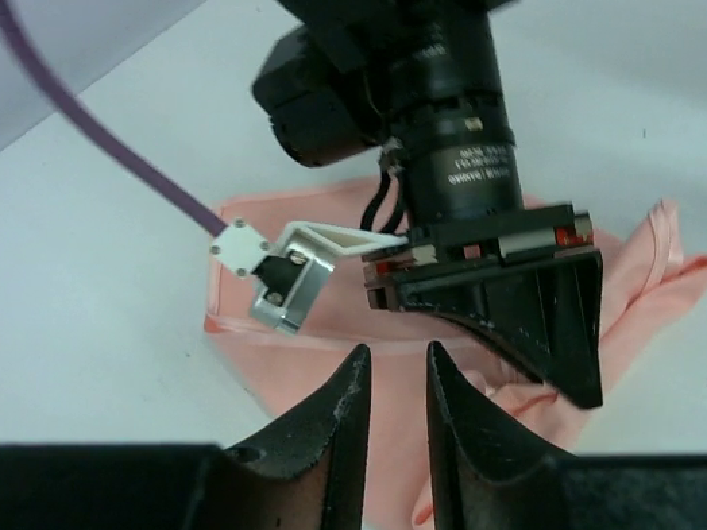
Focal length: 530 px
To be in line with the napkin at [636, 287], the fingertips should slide 13.6 cm right.
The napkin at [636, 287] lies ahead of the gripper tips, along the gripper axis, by 11.0 cm.
